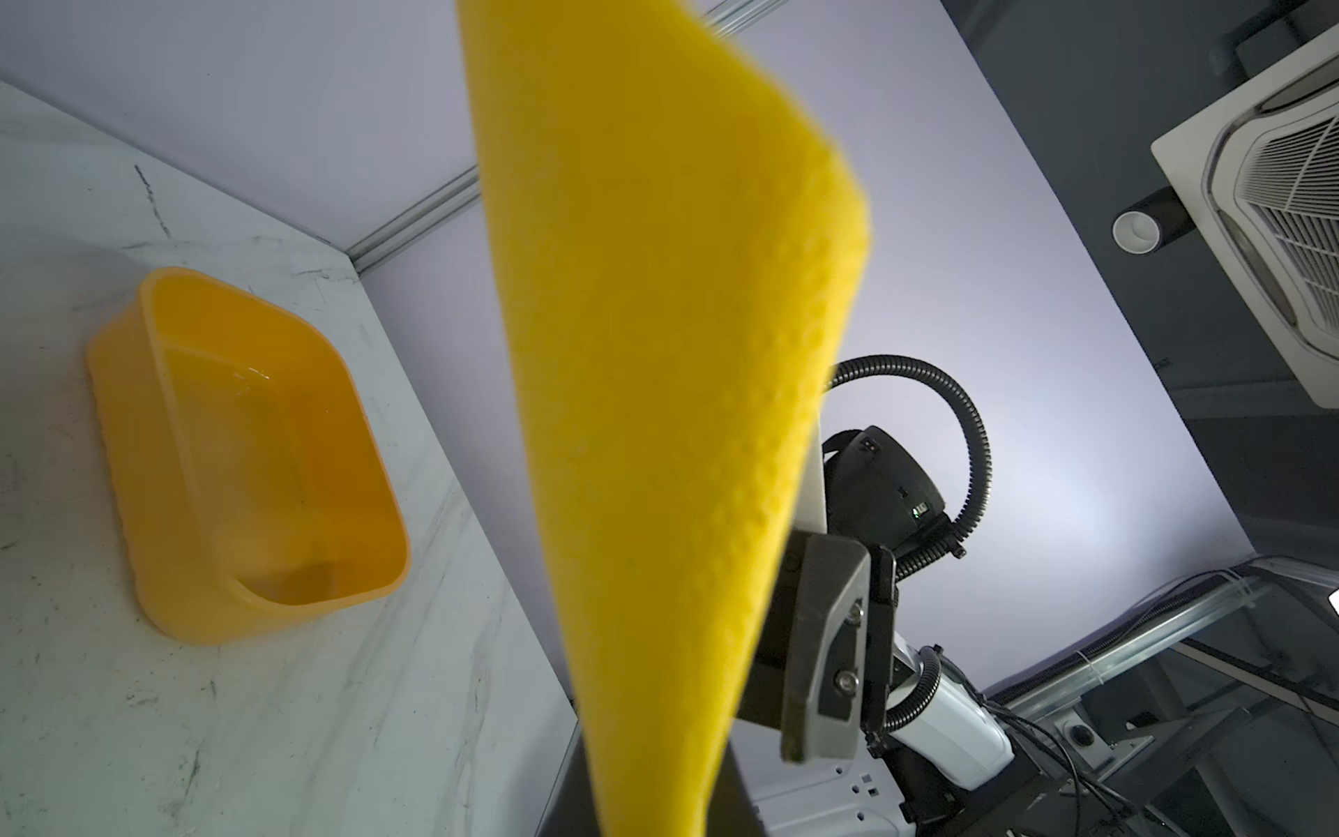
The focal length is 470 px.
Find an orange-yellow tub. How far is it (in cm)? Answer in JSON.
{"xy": [262, 524], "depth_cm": 36.0}
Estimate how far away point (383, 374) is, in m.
0.623
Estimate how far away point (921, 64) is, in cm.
69.8
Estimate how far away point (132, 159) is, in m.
0.415
